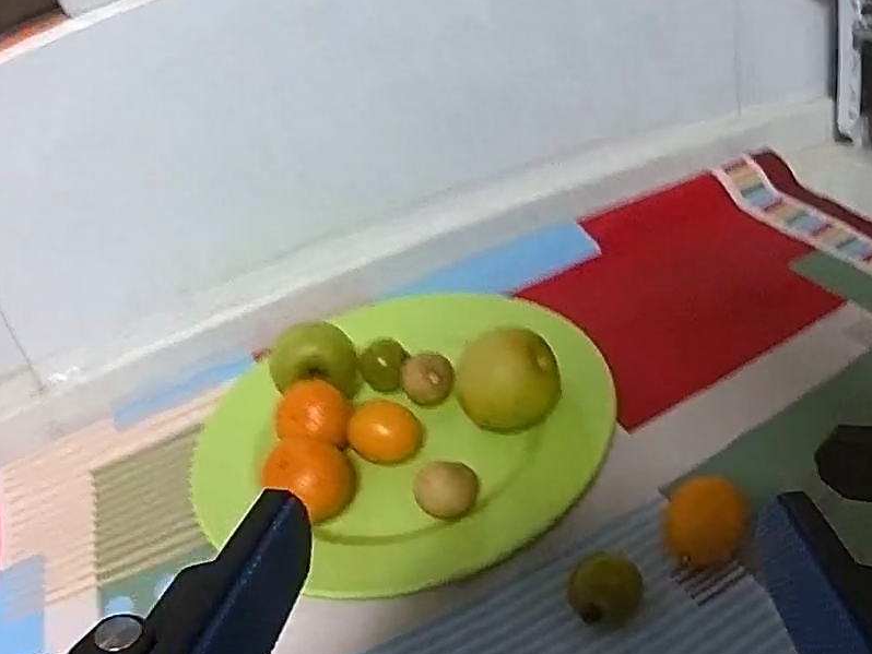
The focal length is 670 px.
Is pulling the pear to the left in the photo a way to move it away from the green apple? no
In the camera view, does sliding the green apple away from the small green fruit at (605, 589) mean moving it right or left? left
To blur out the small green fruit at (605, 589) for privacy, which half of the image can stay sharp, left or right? left
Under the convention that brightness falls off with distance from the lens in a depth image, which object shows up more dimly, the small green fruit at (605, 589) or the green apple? the green apple
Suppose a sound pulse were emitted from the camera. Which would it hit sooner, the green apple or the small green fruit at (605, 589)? the small green fruit
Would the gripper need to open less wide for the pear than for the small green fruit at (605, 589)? no
